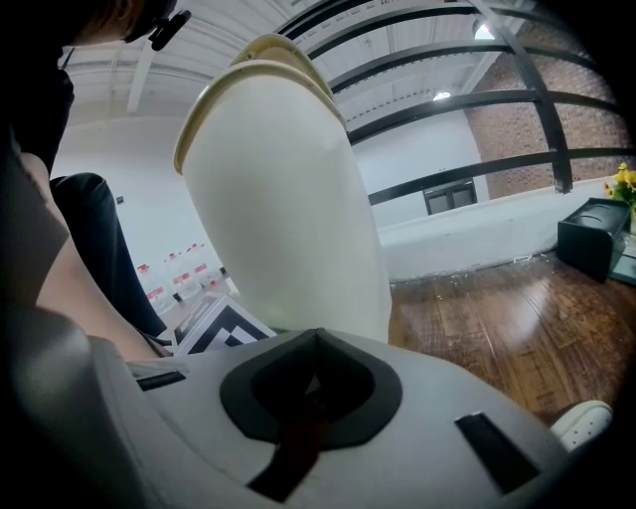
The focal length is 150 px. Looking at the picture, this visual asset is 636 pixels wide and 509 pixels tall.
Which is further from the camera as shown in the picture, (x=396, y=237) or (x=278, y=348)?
(x=396, y=237)

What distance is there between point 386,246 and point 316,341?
1.155ft

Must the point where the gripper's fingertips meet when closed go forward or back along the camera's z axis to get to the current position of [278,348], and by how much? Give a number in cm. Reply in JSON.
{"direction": "back", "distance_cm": 2.7}

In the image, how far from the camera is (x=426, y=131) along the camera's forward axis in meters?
2.714

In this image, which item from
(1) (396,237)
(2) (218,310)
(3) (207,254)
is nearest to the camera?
(2) (218,310)

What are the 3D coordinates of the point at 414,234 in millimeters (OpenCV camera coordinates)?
(267, -50, 369)

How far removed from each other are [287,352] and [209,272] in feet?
7.680

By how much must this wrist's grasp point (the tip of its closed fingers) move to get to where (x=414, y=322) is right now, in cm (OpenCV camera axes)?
(19.1, 8.0, 13.3)

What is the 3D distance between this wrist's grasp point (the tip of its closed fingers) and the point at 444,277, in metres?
0.376

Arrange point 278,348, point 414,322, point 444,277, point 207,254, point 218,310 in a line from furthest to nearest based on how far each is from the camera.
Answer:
point 207,254, point 444,277, point 414,322, point 218,310, point 278,348

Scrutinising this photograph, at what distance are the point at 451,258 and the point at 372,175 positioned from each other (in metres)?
4.136

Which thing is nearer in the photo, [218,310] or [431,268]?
[218,310]

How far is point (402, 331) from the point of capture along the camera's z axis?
0.772 feet

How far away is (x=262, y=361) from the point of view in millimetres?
65

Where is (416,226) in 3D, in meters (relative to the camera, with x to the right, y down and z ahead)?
(0.325, -0.086, 0.436)

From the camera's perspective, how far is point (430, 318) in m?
0.228

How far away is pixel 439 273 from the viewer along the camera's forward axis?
0.317 meters

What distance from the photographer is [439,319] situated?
21.5 cm

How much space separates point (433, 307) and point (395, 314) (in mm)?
81

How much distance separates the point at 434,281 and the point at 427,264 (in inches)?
1.84

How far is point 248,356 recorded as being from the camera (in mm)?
69

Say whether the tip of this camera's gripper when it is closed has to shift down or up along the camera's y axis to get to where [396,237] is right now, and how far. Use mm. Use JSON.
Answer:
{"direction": "up", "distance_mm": 98}

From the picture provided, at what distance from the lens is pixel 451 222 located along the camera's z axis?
33.5 centimetres

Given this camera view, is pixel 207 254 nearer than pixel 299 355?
No

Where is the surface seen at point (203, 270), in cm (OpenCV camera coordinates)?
(-158.2, 25.7, 178.6)

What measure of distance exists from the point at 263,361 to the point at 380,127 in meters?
0.532

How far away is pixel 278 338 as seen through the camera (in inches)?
3.69
